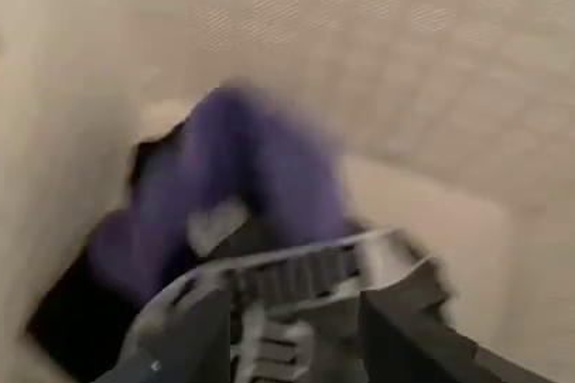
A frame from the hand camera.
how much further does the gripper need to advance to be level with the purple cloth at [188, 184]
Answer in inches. Estimated 5.4 inches.
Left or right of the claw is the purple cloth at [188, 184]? Easy: left.
